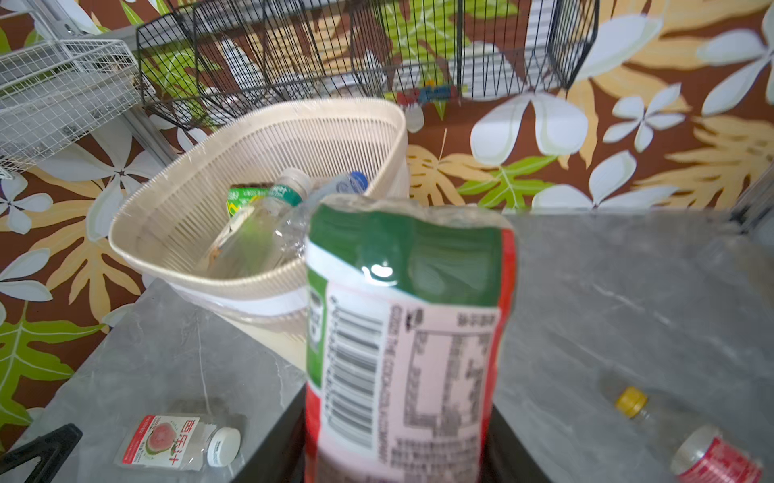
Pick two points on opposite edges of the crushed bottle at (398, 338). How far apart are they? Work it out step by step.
Real size ~ 4.2 cm
Edges: (309, 338), (501, 339)
Size in the image = sqrt((501 - 309)**2 + (339 - 338)**2) = 192 px
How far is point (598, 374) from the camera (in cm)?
35.2
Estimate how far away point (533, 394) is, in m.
0.35
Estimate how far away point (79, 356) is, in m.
0.55
